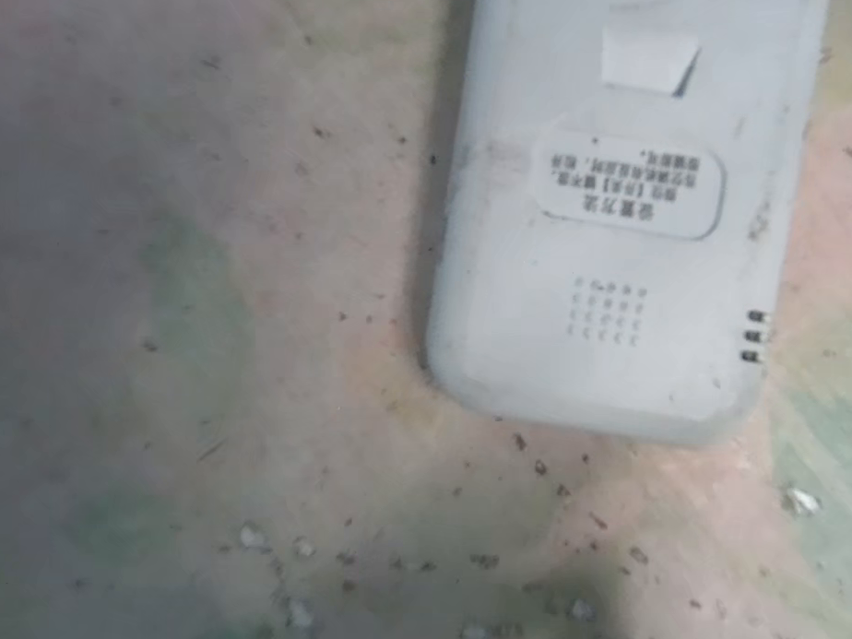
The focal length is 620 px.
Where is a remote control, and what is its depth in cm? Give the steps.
Position in the image: (643, 110)
Endpoints: (469, 34), (814, 95)
Apparent span = sqrt((814 - 469)**2 + (95 - 34)**2) = 350 px
True span ~ 5.5 cm
Depth = focal length * true span / apparent span = 620 * 5.5 / 350 = 9.7 cm
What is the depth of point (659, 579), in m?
0.113
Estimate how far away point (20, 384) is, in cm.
11.5
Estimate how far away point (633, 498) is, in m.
0.113
